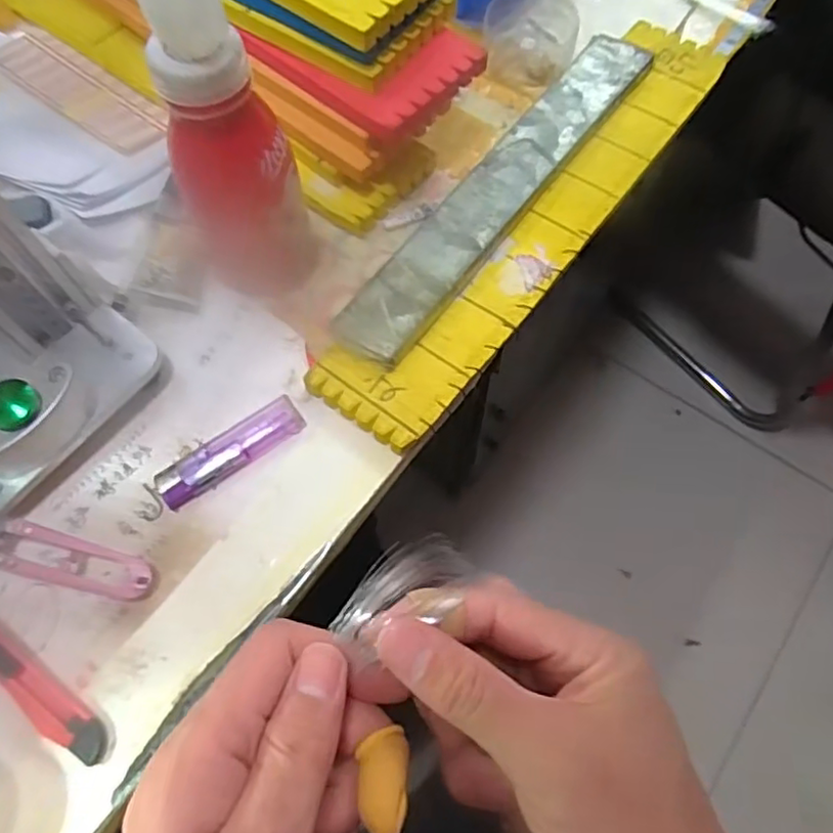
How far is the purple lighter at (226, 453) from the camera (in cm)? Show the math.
Edge pixels: (157, 499), (296, 408)
Actual size: about 8.3 cm
Apparent size = sqrt((296 - 157)^2 + (499 - 408)^2) = 166 px
Focal length: about 640 px
Distance from the camera = focal length * actual size / apparent size = 640 * 8.3 / 166 = 32.0 cm
